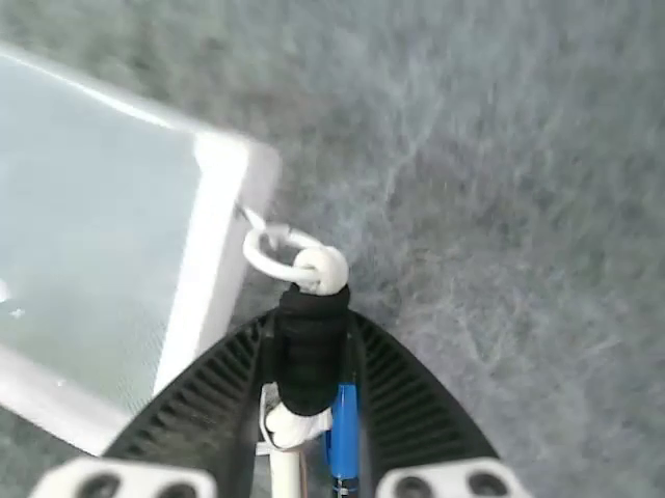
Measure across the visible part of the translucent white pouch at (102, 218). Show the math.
True size ≈ 14.4 cm
Edge pixels: (33, 422), (142, 101)
Apparent size = √((142 - 33)² + (422 - 101)²) = 339 px
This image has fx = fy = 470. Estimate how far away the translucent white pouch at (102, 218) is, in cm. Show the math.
Distance = focal length × true size / apparent size = 470 × 14.4 / 339 = 20.0 cm
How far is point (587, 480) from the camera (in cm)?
18.8
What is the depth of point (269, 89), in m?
0.178
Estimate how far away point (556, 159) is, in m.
0.176
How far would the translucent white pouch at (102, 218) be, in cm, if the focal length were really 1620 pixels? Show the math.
Distance = focal length × true size / apparent size = 1620 × 14.4 / 339 = 68.8 cm
